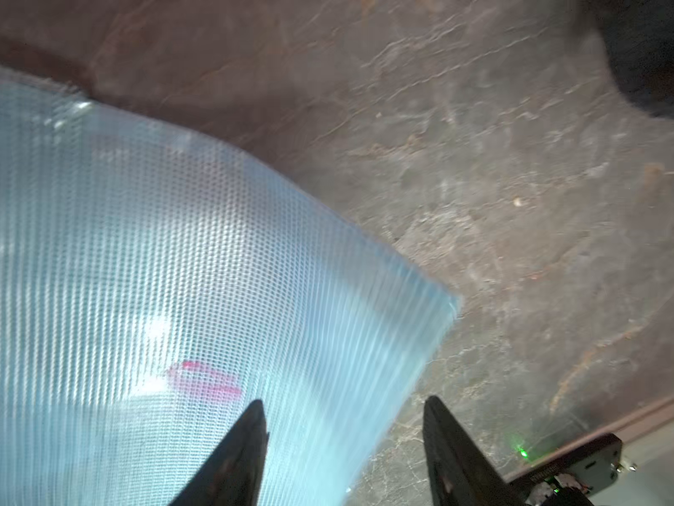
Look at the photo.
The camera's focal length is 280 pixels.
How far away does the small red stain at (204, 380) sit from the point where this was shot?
approx. 178 mm
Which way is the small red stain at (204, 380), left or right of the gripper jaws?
left
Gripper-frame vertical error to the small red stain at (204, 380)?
61 mm down
